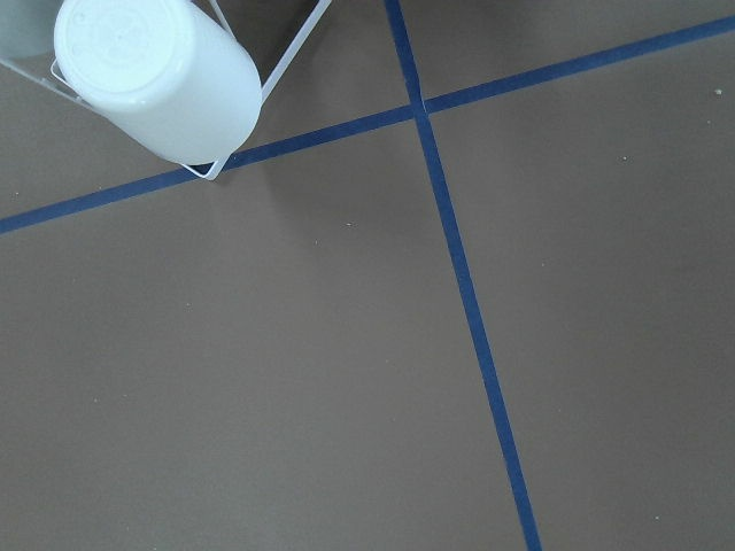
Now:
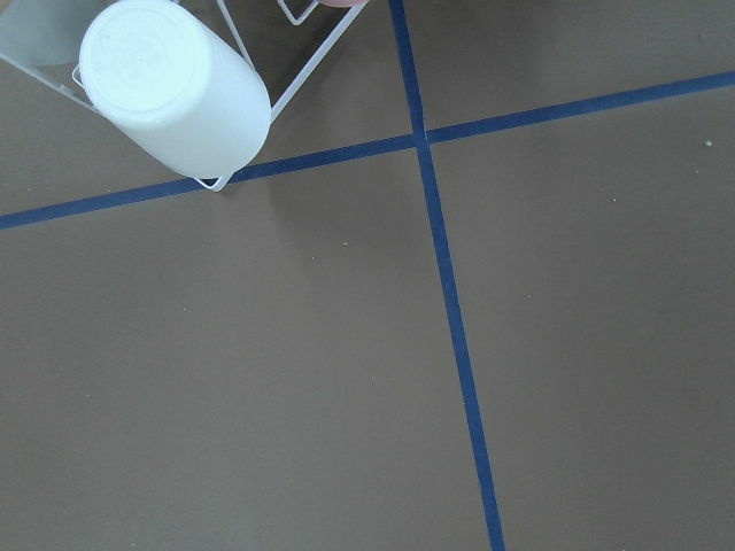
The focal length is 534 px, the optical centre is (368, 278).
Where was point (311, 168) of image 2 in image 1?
[307, 148]
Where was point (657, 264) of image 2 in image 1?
[673, 222]
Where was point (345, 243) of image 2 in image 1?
[348, 224]
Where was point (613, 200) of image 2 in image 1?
[624, 158]
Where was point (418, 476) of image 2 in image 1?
[441, 458]
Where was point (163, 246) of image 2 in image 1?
[160, 241]
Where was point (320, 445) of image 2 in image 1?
[339, 434]
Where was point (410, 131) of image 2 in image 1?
[407, 102]
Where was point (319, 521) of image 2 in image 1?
[343, 511]
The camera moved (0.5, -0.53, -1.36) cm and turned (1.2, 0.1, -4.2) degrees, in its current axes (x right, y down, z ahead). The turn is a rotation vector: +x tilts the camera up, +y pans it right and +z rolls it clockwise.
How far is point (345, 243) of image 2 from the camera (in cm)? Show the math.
Same point in image 1: (348, 224)
Lens distortion: small
Without the rotation = (348, 224) rotated by (-1.2, -0.1, 4.2) degrees = (351, 234)
Shift in y = 234 - 243 = -9 px, too small to triangulate
Depth ≈ 38.7 cm
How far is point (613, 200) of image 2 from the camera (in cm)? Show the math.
Same point in image 1: (624, 158)
Lens distortion: small
Without the rotation = (624, 158) rotated by (-1.2, -0.1, 4.2) degrees = (629, 189)
Shift in x = 629 - 613 = 16 px
Pixels from centre = 629 - 368 = 261 px
Depth = (focal length × move right - pixels from centre × move ahead) / shift = (534 × 0.5 - 261 × (-1.36)) / 16 = (267 - (-354.96)) / 16 = 621.96 / 16 = 38.9 cm
